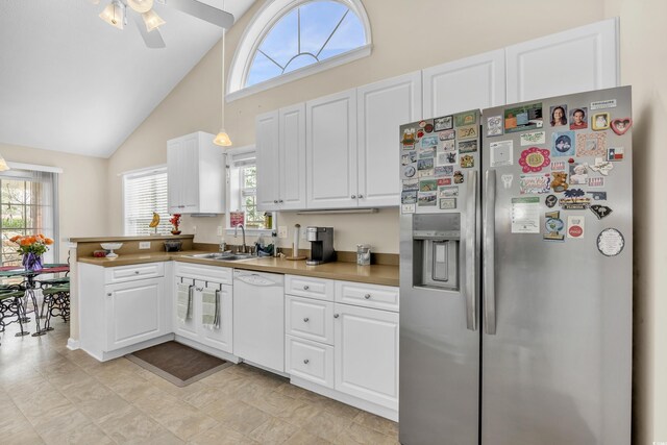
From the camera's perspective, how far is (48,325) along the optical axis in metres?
3.82

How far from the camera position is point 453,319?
1.61m

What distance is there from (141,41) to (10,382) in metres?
3.70

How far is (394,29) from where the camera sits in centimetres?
278

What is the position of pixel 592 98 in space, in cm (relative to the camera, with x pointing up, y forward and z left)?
(52, 133, -108)

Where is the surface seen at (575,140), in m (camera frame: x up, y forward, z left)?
(0.35, 1.35, -1.02)

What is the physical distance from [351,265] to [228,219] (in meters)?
1.99

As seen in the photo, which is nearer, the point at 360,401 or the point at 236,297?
the point at 360,401

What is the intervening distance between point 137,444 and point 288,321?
113 centimetres

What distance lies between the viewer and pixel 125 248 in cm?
368

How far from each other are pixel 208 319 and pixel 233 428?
1165mm

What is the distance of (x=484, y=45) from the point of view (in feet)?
7.81

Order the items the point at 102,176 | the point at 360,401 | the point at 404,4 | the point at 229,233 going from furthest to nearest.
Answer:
the point at 102,176 > the point at 229,233 > the point at 404,4 > the point at 360,401

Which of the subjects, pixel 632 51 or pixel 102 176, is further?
pixel 102 176

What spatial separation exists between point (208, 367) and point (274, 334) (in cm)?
81

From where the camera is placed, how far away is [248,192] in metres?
3.90

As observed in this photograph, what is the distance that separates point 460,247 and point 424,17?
2088mm

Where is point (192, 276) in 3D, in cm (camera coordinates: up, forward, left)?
(-55, 324, 143)

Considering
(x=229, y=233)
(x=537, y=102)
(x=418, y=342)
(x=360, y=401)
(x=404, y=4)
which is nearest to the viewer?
(x=537, y=102)

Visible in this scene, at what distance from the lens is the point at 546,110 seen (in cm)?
141

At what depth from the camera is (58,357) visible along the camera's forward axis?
3031 millimetres

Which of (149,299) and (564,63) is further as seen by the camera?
(149,299)

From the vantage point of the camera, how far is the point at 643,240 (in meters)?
1.34
